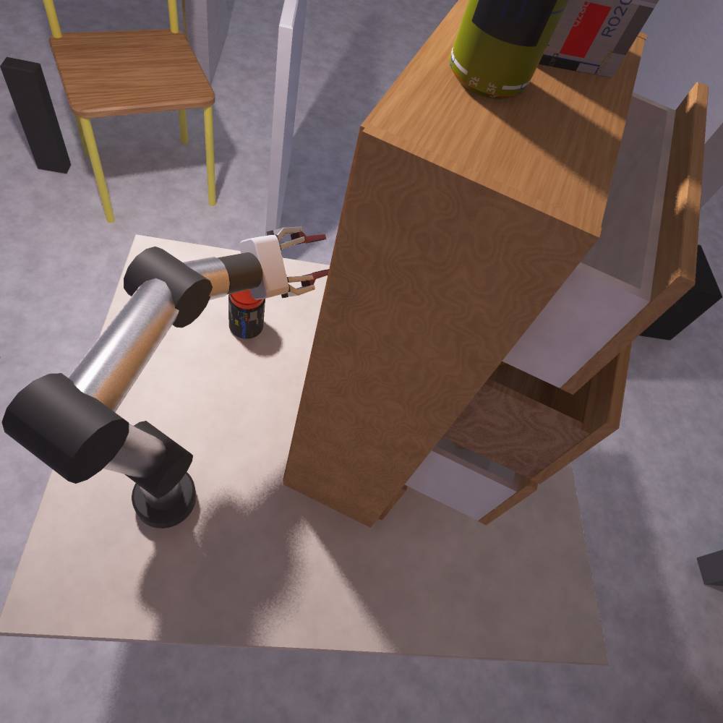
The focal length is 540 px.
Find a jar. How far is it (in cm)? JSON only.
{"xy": [245, 314], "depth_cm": 97.1}
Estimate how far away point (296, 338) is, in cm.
106.5
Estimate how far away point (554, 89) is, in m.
0.420
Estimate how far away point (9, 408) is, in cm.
46.8
